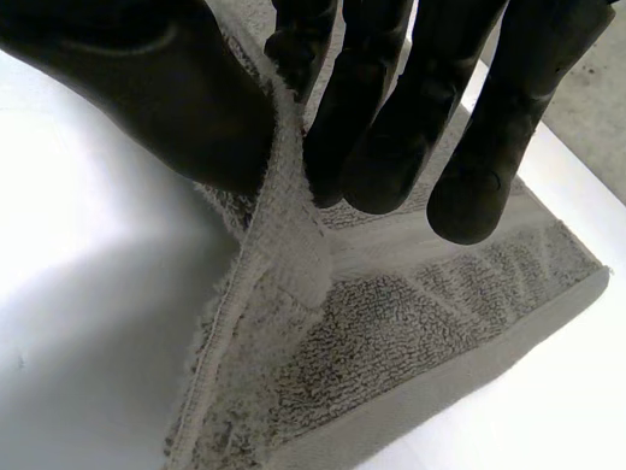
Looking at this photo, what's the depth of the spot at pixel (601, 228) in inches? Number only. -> 20.4
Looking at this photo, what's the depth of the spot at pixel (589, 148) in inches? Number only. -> 23.4
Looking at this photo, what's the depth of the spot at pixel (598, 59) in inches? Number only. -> 22.3
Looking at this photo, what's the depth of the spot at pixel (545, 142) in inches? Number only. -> 23.1
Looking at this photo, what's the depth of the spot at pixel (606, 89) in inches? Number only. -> 22.4
